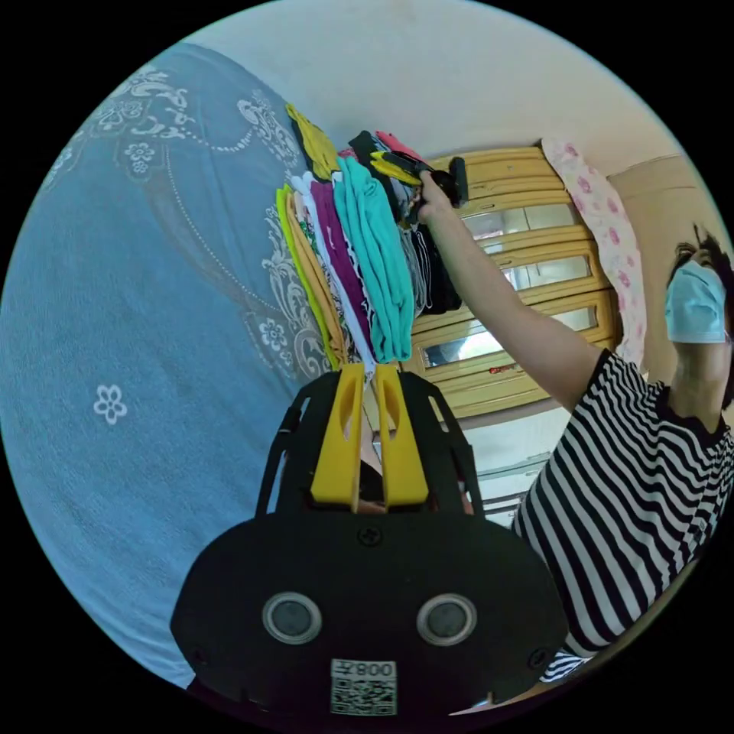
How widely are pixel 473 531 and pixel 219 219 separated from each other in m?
0.333

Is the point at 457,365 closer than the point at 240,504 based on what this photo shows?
No

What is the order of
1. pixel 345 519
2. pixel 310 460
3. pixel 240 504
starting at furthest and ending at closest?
pixel 240 504
pixel 310 460
pixel 345 519

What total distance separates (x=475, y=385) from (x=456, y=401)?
247 mm

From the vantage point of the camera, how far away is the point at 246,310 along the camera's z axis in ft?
0.677

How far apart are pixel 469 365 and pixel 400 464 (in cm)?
204.2

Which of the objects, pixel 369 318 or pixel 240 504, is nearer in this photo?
pixel 240 504

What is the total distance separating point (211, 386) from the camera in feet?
0.502

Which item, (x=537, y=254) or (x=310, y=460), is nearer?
(x=310, y=460)

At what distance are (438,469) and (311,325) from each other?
0.289 m

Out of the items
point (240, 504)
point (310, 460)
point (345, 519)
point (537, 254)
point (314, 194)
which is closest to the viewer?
point (345, 519)

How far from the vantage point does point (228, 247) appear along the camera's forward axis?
19.1cm

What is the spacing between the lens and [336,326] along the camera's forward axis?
321 mm

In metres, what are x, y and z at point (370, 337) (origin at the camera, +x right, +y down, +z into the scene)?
(-0.001, -0.056, 0.335)

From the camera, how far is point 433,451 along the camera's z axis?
0.075 meters

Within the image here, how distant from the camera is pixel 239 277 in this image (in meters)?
0.203

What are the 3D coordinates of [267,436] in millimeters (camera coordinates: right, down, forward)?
(-103, 63, 194)

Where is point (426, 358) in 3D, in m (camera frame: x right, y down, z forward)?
(0.517, -0.142, 1.963)

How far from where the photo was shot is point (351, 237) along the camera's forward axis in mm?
311

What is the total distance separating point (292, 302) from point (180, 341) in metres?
0.172

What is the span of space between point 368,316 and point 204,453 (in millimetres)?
282

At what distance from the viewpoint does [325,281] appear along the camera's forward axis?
12.37 inches

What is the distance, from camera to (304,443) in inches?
3.02
